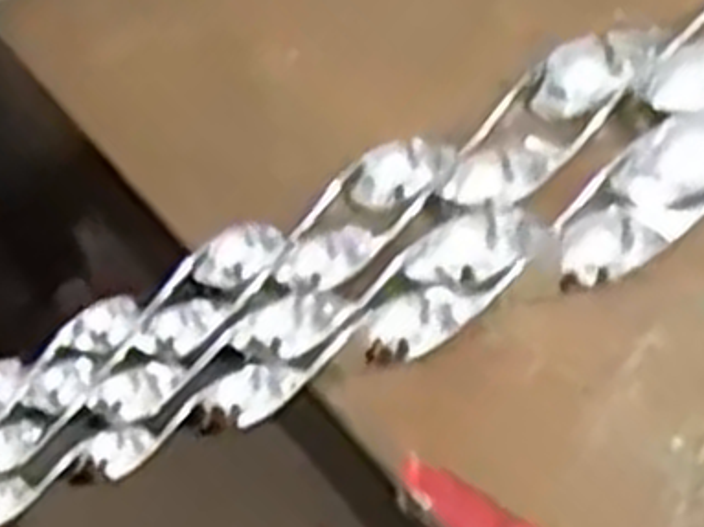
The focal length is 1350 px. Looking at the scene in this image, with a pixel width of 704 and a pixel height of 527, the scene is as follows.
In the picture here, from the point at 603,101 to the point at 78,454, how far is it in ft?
0.615

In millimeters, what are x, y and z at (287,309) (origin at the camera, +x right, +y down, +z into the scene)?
(-18, 13, 386)

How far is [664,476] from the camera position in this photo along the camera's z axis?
14.38 inches

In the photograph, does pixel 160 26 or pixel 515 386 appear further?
pixel 160 26

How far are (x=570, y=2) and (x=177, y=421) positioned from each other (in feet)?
0.669

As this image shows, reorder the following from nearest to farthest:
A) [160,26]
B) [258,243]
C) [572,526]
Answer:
[572,526]
[258,243]
[160,26]

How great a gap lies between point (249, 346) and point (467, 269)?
0.065 metres

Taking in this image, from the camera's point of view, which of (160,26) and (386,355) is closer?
(386,355)

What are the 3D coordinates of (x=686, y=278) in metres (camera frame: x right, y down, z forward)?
(0.099, 0.004, 0.397)

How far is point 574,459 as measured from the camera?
0.369 metres

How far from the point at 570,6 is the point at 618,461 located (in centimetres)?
17.2

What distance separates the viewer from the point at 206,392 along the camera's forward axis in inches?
14.65

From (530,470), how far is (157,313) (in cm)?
11.4

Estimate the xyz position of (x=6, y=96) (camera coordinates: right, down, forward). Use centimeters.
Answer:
(-24.1, -11.7, 96.8)

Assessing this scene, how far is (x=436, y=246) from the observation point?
1.269 ft

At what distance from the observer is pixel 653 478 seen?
36.5cm

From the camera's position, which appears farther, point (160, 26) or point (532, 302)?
point (160, 26)

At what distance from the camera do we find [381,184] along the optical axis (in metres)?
0.404

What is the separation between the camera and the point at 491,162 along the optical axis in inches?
15.90

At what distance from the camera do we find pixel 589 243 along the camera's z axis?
38.2cm

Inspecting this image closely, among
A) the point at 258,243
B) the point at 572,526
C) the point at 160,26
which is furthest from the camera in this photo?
the point at 160,26

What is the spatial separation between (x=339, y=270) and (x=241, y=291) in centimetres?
2.9

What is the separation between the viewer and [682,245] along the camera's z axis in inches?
15.79
